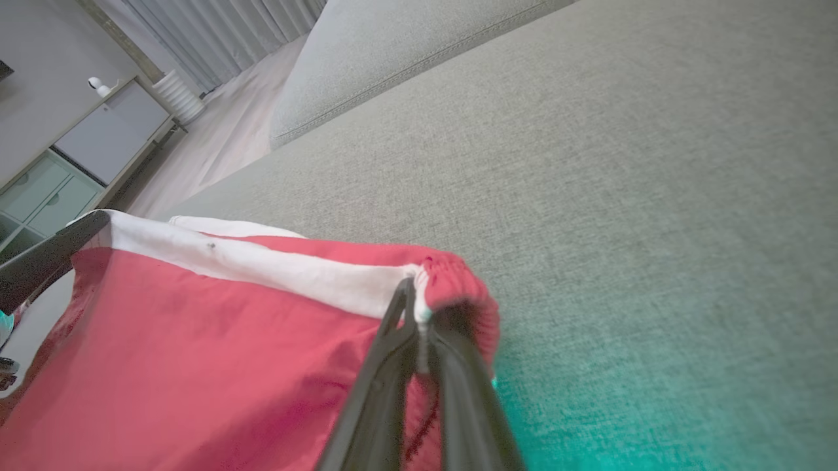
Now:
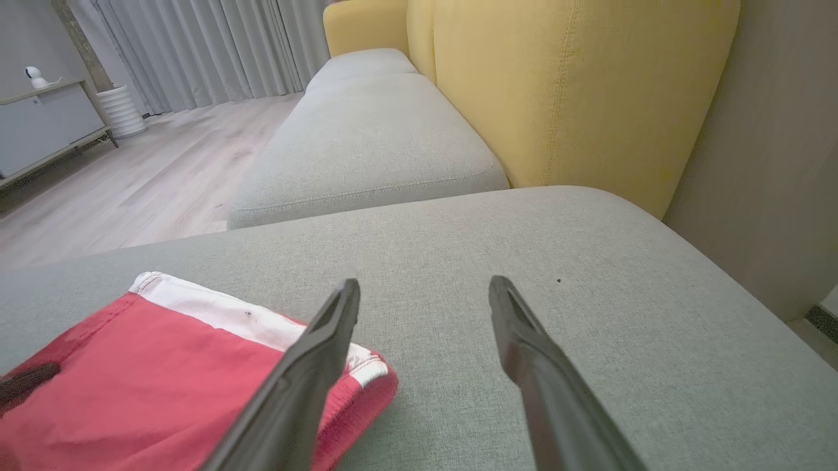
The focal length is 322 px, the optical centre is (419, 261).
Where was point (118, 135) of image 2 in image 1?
[184, 121]
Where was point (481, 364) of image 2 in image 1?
[762, 247]
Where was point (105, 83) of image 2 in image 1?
[156, 73]
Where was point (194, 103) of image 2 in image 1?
[237, 68]
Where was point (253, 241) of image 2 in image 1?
[282, 153]
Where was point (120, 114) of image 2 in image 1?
[179, 99]
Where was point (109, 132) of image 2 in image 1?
[176, 120]
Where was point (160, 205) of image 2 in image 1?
[232, 172]
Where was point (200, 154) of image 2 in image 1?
[254, 114]
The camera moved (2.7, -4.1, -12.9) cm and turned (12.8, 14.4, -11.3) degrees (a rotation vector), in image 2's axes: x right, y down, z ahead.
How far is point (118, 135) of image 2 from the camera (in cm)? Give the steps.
Match in image 1: (184, 121)
Lens distortion: too large to triangulate
Estimated depth ≈ 255.1 cm
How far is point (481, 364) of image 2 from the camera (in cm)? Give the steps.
Match in image 1: (762, 247)
Lens distortion: too large to triangulate
Estimated depth ≈ 23.9 cm
